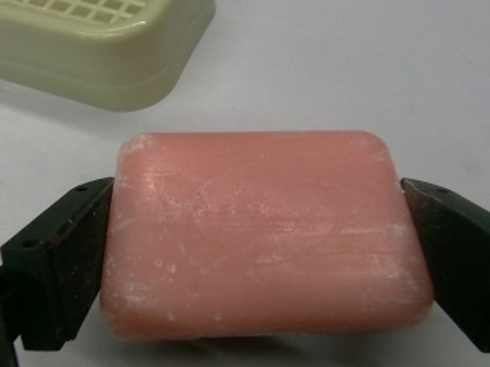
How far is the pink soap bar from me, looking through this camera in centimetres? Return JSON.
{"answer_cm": 6.9}
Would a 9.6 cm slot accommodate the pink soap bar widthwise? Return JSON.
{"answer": true}
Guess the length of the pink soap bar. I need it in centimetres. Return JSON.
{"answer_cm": 6.7}
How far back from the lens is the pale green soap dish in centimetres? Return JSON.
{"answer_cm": 10.7}
